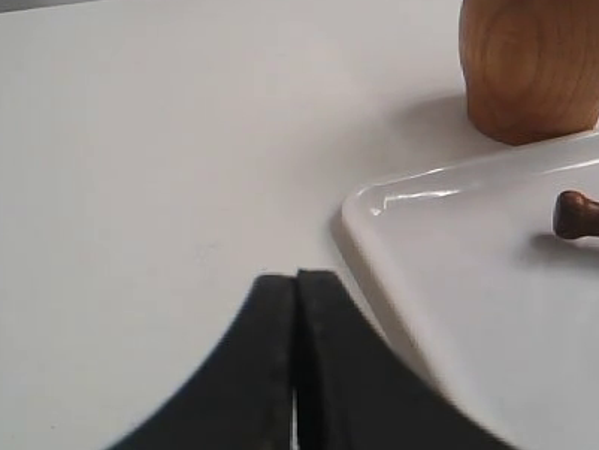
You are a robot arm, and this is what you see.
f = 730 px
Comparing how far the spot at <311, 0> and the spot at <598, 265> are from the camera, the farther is the spot at <311, 0>.
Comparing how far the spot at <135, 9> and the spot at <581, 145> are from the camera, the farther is the spot at <135, 9>.
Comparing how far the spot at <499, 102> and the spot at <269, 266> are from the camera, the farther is the spot at <499, 102>.
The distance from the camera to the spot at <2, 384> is 14.5 inches.
